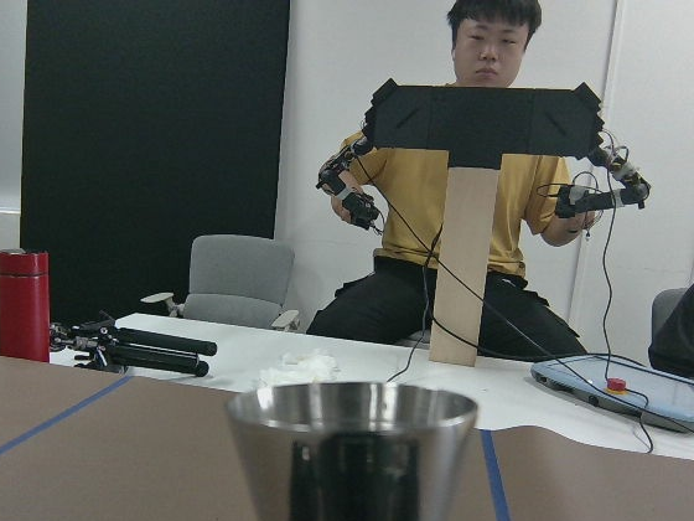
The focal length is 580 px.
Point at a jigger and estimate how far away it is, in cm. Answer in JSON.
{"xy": [337, 501], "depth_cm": 21.5}
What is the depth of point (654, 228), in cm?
224.1
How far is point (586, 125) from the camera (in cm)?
105.8
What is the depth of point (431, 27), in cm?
226.8
